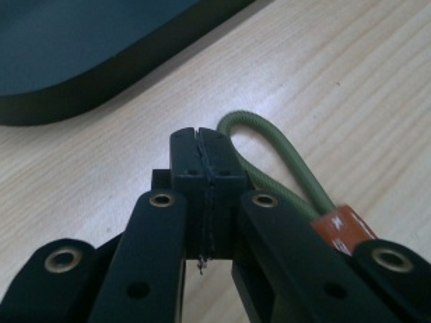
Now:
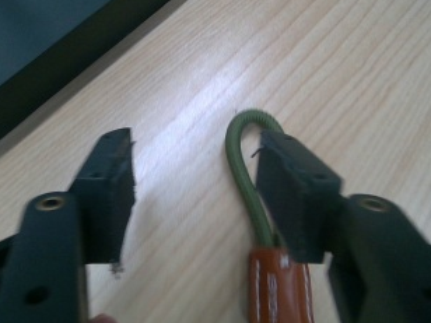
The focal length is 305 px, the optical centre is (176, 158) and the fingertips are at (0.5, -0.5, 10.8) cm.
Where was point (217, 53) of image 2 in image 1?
[293, 55]
